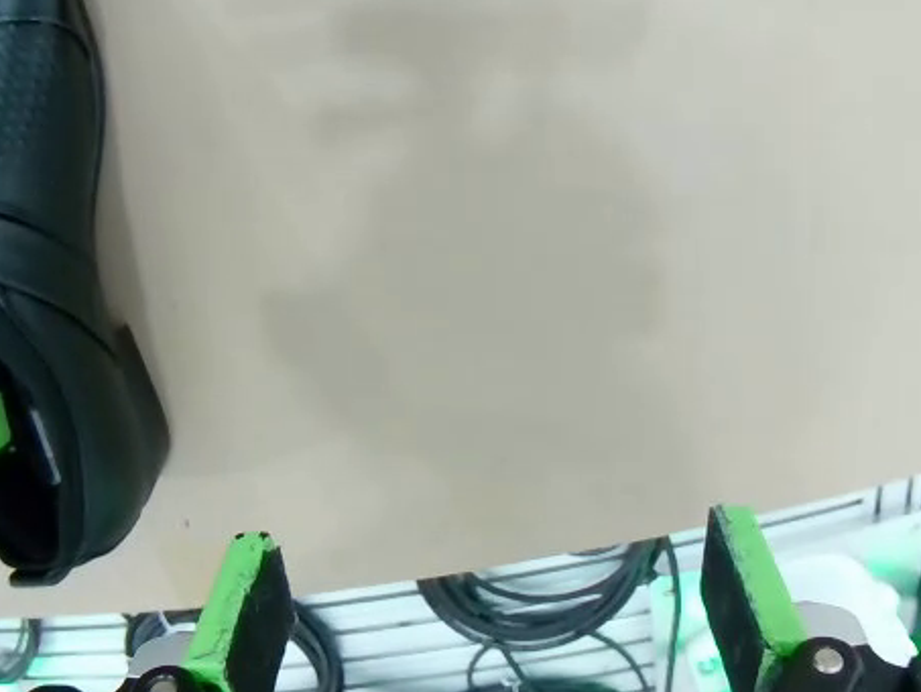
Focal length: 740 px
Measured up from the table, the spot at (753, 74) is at 0 millimetres.
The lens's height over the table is 283 millimetres.
